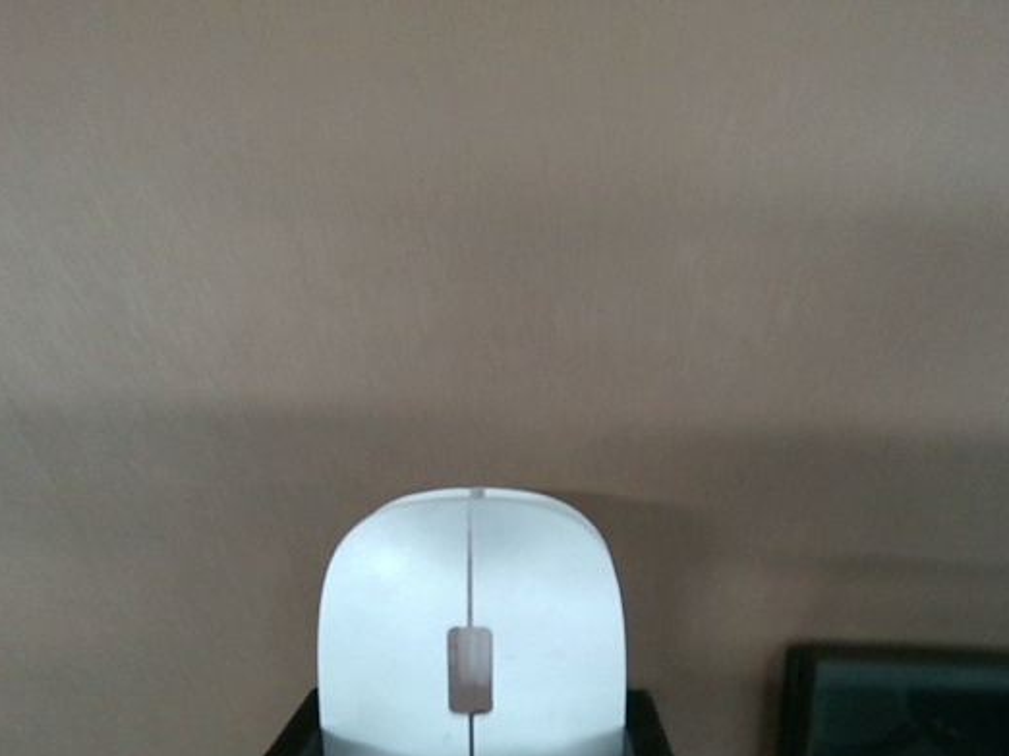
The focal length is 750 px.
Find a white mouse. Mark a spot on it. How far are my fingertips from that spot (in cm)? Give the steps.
Where the fingertips would meet: pixel (479, 755), depth ≈ 16.4 cm
White mouse: pixel (474, 668), depth ≈ 13.7 cm
Forward = object depth - fingertip depth = 13.7 - 16.4 = -2.7 cm
Right of the fingertips ≈ 0.1 cm
Down from the fingertips ≈ -2.7 cm
Total distance = sqrt(forward^2 + right^2 + down^2) = sqrt((-2.7)^2 + 0.1^2 + (-2.7)^2) = 3.8 cm
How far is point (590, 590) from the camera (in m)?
0.138
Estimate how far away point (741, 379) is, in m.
0.163
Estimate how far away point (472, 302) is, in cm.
16.0
